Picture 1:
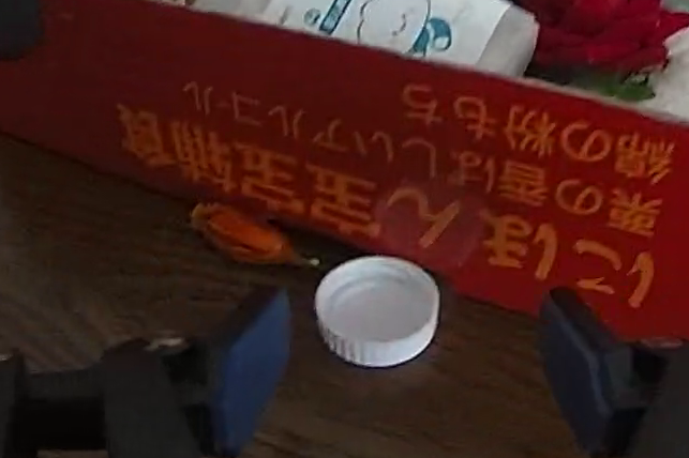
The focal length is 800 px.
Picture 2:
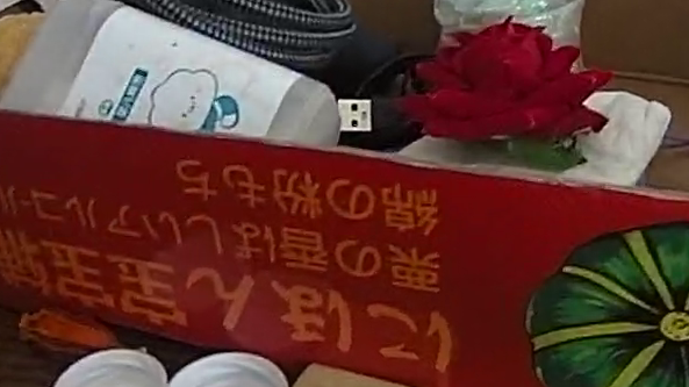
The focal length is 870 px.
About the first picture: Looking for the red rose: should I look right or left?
right
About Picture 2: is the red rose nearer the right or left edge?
right
